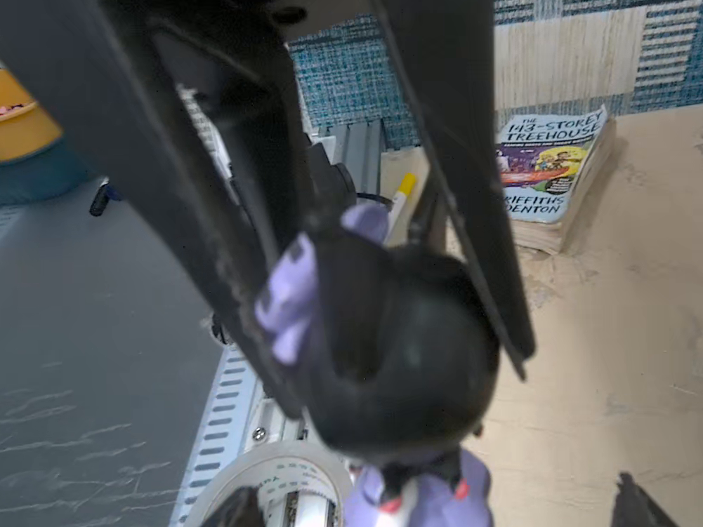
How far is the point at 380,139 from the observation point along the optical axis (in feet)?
2.137

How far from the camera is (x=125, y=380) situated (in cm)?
45.2

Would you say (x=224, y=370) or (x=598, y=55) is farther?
(x=598, y=55)

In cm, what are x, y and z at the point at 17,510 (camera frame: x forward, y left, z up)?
(39.2, 23.0, -16.3)

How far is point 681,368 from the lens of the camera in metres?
0.317

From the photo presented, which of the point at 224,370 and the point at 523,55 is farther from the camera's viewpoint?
the point at 523,55

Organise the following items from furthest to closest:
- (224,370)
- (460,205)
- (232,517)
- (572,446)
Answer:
(224,370), (572,446), (232,517), (460,205)

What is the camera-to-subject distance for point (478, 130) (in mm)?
60

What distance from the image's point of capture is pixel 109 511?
0.370 metres

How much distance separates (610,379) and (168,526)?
1.059 feet

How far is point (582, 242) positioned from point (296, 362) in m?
0.424

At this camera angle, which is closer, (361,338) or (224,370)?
(361,338)

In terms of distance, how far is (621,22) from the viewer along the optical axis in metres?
0.555

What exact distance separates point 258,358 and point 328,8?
0.076 meters

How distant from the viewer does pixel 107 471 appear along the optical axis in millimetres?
394

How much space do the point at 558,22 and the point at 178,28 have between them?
0.625m

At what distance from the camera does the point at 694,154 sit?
47.2 centimetres

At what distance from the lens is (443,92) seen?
0.193 feet

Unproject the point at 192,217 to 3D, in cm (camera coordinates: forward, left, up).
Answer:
(7.2, 2.2, 0.6)

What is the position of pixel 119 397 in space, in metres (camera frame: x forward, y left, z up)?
(0.440, 0.186, -0.103)

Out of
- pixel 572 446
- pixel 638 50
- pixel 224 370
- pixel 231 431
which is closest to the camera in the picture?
pixel 572 446

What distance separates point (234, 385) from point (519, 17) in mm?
520
